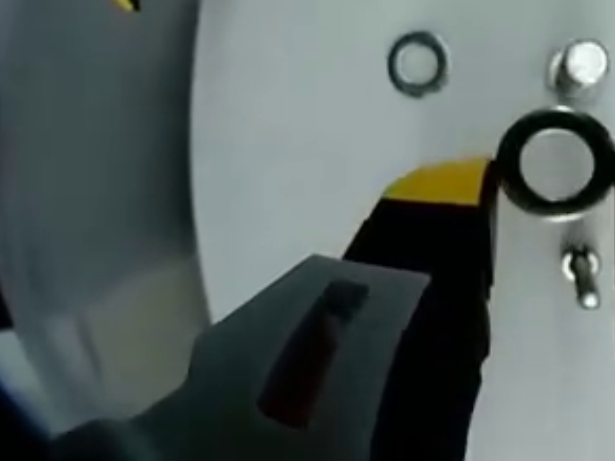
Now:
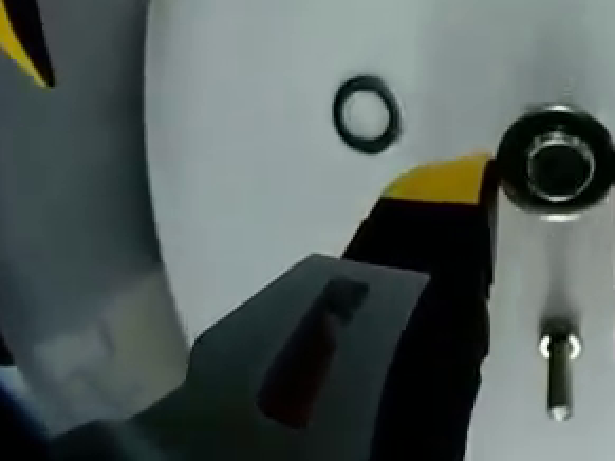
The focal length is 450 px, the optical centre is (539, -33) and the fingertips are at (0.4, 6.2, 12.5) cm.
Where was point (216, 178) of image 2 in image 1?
[264, 134]
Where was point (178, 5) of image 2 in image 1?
out of view
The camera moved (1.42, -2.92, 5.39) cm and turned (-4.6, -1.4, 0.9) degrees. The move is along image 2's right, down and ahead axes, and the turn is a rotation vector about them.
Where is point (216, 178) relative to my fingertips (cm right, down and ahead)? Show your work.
Match in image 1: (264, 134)
Lens distortion: too large to triangulate
Depth by eye ≈ 17.2 cm
Right of the camera ≈ -17.1 cm
Down from the camera ≈ 11.2 cm
From the fingertips = (right, down, depth) - fingertips = (-17.1, 11.2, 17.2) - (0.4, 6.2, 12.5) = (-17.5, 5.0, 4.7) cm
Would closing now pinch that exact spot? no
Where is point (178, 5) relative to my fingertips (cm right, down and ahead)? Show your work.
Match in image 1: out of view, so can't triangulate
Depth by eye ≈ 19.4 cm
Right of the camera ≈ -20.5 cm
Down from the camera ≈ 2.1 cm
From the fingertips = (right, down, depth) - fingertips = (-20.5, 2.1, 19.4) - (0.4, 6.2, 12.5) = (-20.9, -4.1, 6.9) cm
Would closing now pinch that exact spot? no
